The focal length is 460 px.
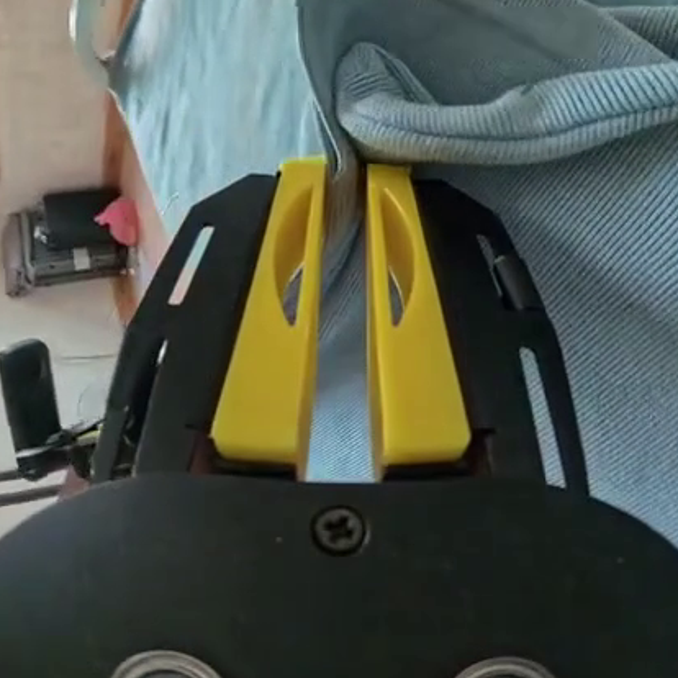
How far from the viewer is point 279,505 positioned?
59mm

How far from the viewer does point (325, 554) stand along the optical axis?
0.183ft

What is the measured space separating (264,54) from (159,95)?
1.338ft

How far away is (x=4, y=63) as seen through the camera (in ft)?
9.86

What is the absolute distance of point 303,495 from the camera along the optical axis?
60 millimetres

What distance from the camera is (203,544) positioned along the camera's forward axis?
5.6 cm

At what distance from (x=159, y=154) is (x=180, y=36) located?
0.792 ft

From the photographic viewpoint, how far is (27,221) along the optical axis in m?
4.67

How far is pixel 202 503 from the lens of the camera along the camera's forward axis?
0.192 feet

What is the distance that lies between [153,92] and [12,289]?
5.37m

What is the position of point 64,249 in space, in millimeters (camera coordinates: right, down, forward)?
(-3204, -845, 4838)

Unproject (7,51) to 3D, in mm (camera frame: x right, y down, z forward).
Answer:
(-3025, -2264, 2926)

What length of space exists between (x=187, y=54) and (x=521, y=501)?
75.8 centimetres

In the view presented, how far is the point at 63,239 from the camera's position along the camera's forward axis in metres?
4.71
